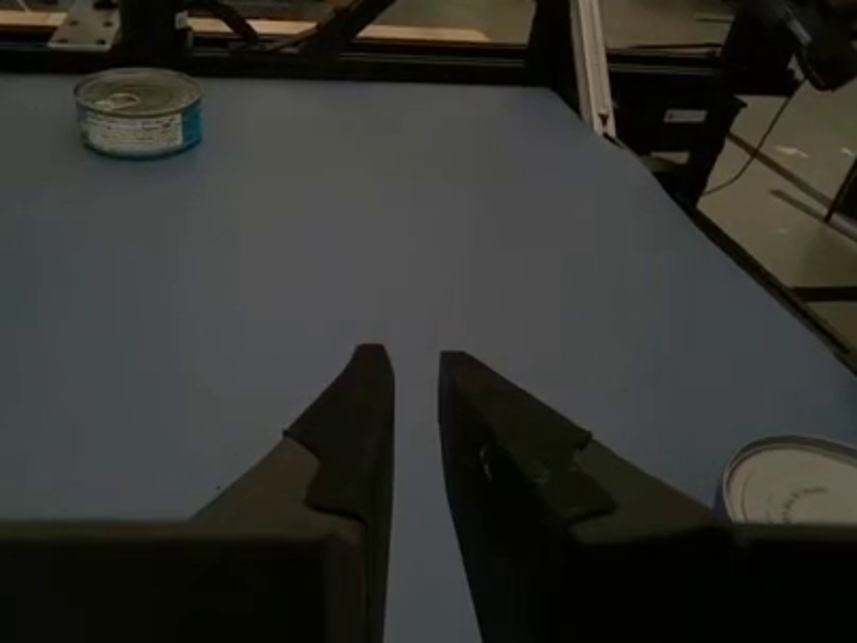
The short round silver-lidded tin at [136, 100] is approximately 7.6 centimeters in width.
